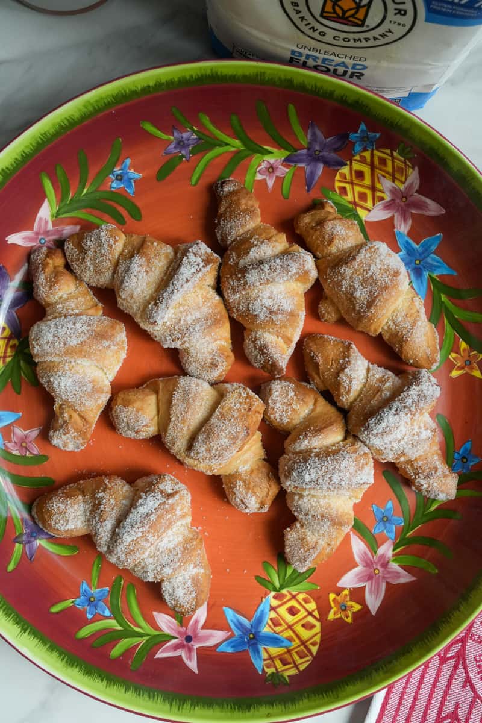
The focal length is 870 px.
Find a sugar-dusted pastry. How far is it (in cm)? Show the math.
Location: (72, 348)
Edge pixels: (58, 249), (85, 444)
Span in pixels = √((85 - 58)² + (444 - 249)²) = 197 px
True span ≈ 11.5 cm
Distance = focal length × true span / span in pixels = 870 × 11.5 / 197 = 50.8 cm
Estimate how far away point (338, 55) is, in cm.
50.9
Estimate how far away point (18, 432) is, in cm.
52.5
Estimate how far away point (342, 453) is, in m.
0.50
